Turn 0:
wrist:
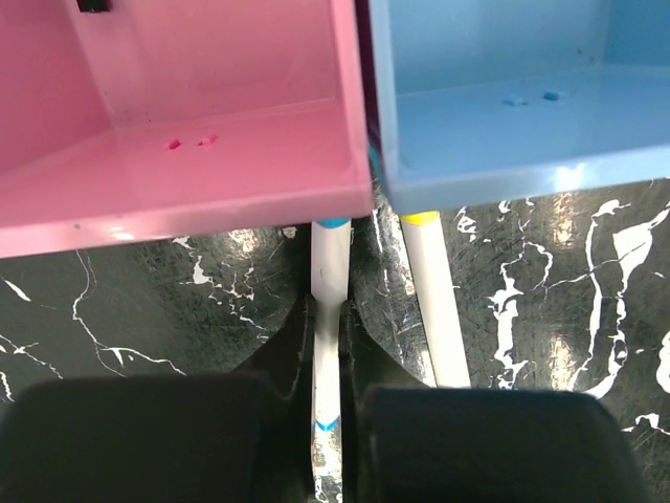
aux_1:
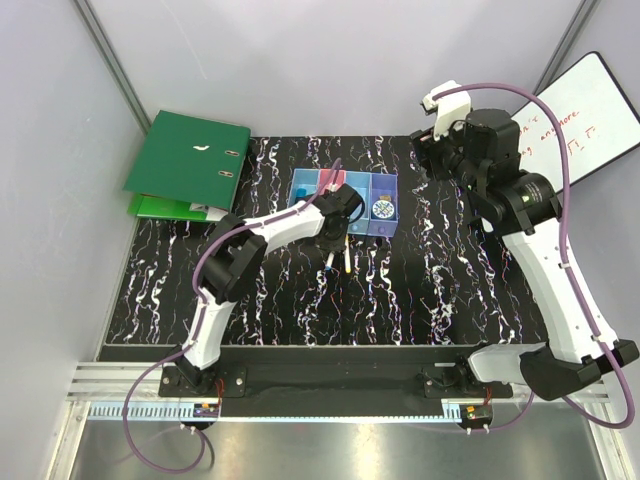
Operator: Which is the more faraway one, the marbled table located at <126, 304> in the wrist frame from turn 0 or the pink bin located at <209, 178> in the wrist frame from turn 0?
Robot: The marbled table.
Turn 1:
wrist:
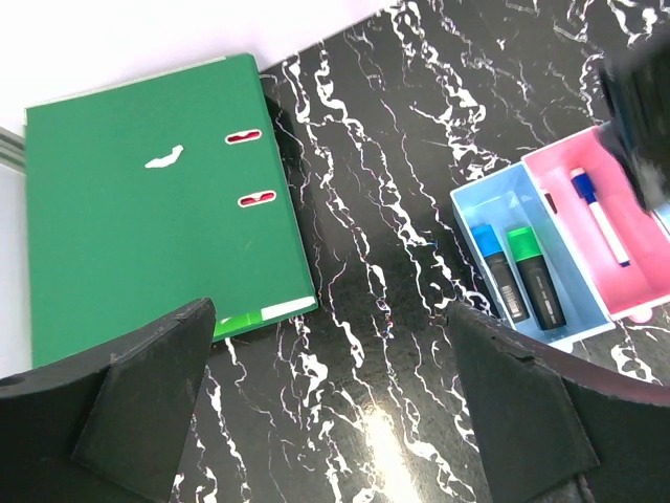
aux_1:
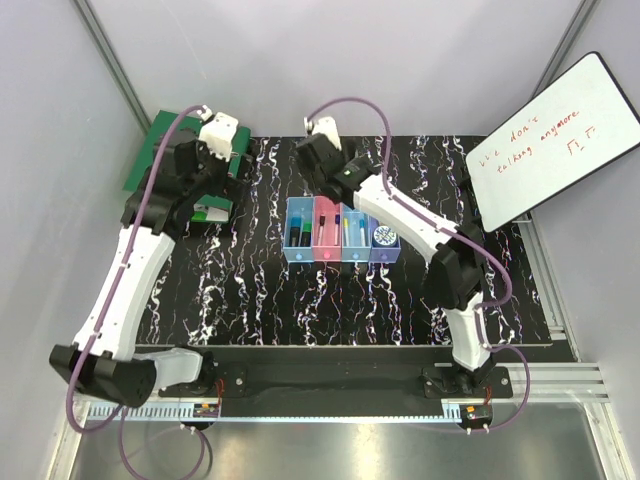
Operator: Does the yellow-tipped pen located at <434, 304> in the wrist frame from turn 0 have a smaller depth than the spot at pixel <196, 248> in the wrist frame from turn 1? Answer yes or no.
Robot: Yes.
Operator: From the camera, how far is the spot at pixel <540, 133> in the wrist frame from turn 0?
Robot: 0.061m.
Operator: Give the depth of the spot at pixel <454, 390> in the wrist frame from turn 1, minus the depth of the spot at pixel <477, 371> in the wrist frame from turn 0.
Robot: 0.253m.
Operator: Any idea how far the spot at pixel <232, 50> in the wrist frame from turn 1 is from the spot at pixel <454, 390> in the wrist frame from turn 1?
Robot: 0.495m.
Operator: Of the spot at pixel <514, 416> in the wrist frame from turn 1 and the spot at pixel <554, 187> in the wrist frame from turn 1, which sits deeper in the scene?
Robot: The spot at pixel <554, 187> in the wrist frame from turn 1.
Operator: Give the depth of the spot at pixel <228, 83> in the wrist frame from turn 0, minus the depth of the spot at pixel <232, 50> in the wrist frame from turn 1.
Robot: -0.418m.
